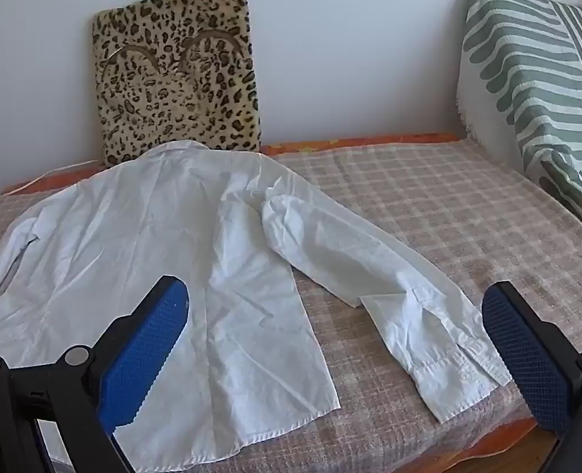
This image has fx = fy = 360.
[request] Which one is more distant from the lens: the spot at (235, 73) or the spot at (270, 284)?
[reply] the spot at (235, 73)
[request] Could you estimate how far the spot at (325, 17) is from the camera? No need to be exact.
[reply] 0.75 m
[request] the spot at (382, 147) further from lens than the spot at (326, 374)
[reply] yes
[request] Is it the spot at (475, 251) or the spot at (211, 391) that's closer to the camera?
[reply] the spot at (211, 391)
